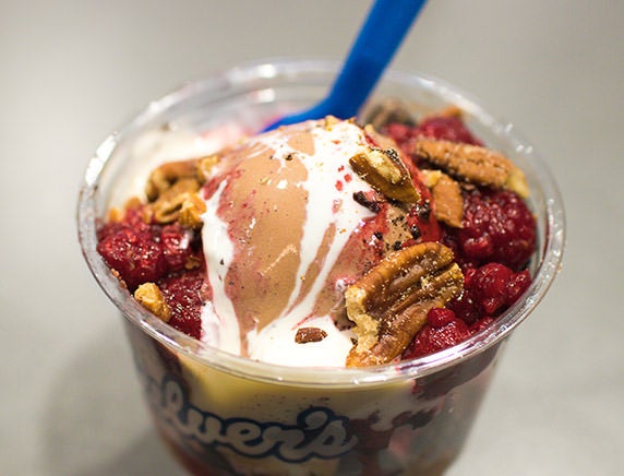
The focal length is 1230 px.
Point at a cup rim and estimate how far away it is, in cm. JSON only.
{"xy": [323, 372], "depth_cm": 21.7}
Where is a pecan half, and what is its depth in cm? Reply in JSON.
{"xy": [399, 300], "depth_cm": 23.2}
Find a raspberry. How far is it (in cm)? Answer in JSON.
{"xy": [493, 230], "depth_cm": 24.5}
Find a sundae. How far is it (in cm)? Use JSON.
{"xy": [330, 240], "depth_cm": 23.3}
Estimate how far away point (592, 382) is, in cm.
29.6
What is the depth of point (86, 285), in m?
0.311
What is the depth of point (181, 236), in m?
0.243
